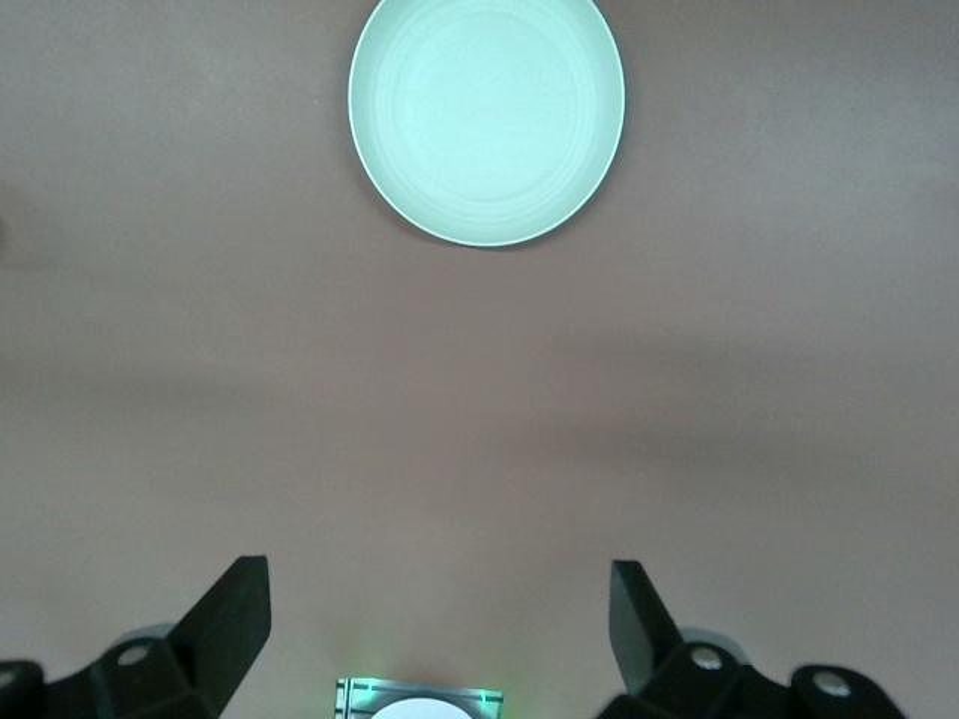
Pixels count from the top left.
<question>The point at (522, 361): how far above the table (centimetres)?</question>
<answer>0.0</answer>
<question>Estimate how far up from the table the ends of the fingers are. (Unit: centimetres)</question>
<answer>39.4</answer>
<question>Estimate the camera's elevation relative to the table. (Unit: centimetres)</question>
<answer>53.4</answer>
